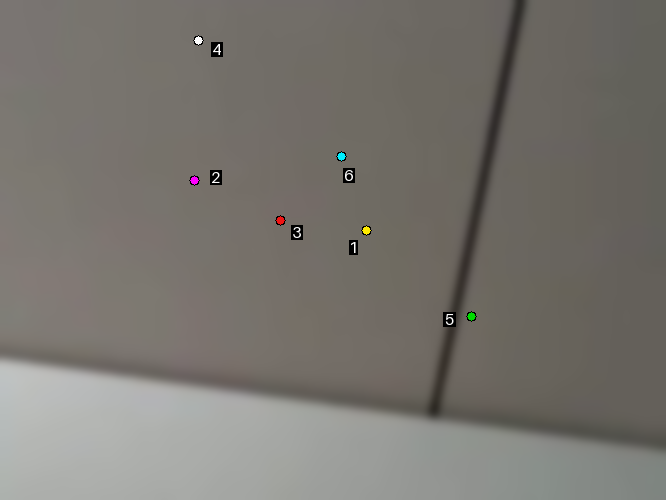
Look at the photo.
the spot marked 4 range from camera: 19.7 inches
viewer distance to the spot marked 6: 20.6 inches
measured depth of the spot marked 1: 21.2 inches
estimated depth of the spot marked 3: 21.1 inches
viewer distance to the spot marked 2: 20.8 inches
